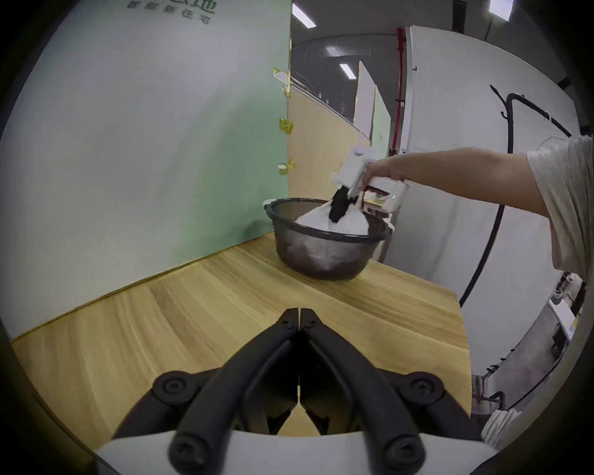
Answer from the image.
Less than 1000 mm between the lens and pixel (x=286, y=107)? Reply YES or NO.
YES.

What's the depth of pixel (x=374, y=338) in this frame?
Roughly 302 mm.

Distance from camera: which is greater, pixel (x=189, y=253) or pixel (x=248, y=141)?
I think pixel (x=248, y=141).

